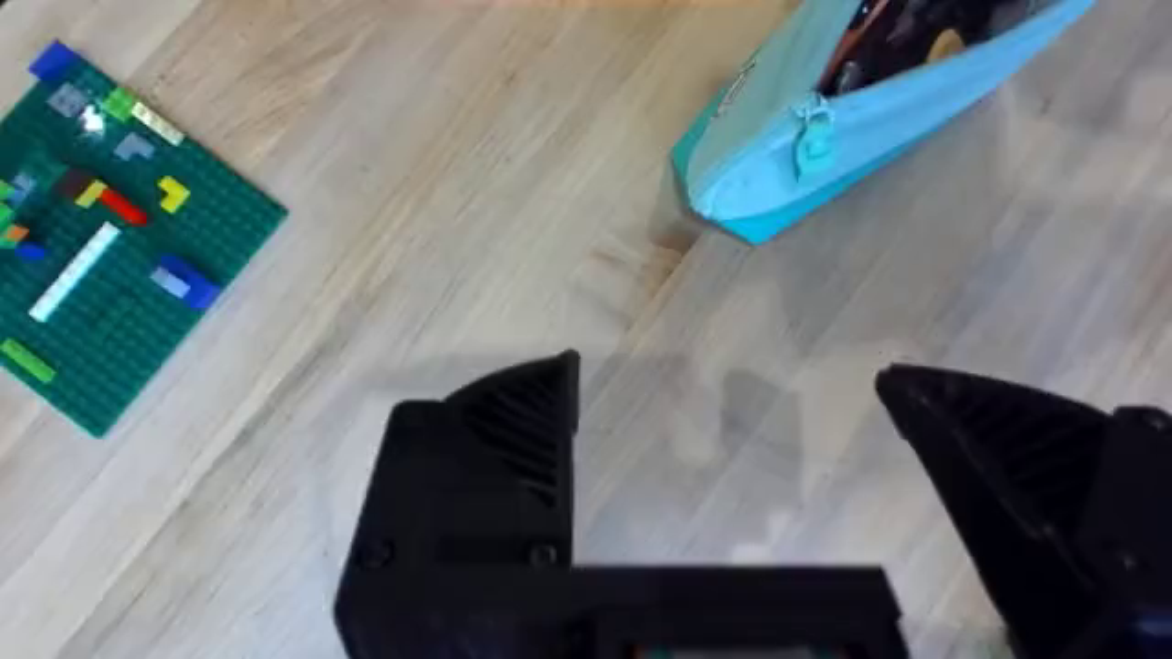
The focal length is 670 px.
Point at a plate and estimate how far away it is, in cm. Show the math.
Location: (110, 238)
Opposite edges: (34, 318), (114, 225)
Size in pixels = √((114 - 34)² + (318 - 225)²) = 123 px
Physical size ≈ 6.7 cm
Distance = focal length × physical size / size in pixels = 670 × 6.7 / 123 = 36.5 cm
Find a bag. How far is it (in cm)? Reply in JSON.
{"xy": [879, 110], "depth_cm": 31.7}
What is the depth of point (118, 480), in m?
0.365
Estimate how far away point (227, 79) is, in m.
0.393
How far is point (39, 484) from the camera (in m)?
0.364
